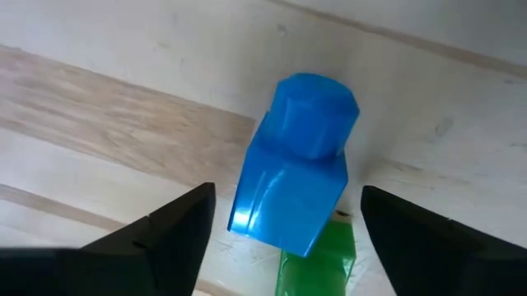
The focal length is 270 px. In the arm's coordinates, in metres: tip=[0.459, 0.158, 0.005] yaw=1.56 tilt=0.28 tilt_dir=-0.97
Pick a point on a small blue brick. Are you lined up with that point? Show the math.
Small blue brick: pixel (297, 164)
Spot straight below the gripper: (289, 194)
Offset right in the image ≈ 0.004 m
Offset up in the image ≈ 0.028 m
Image right, in the arm's axes = (cos(yaw), sin(yaw)) = (cos(1.56), sin(1.56)) = (0.011, 1.000)
Image up, in the arm's axes = (-sin(yaw), cos(yaw)) = (-1.000, 0.011)
Move = offset right · image right + offset up · image up = 0.004 · (0.011, 1.000) + 0.028 · (-1.000, 0.011) = (-0.028, 0.004) m
New position = tip + move = (0.459, 0.158) + (-0.028, 0.004) = (0.431, 0.162) m
Distance to move = √((-0.028)² + 0.004²) = 0.028 m
Lined up (within 0.02 m)? 0.028 ≥ 0.02, so no
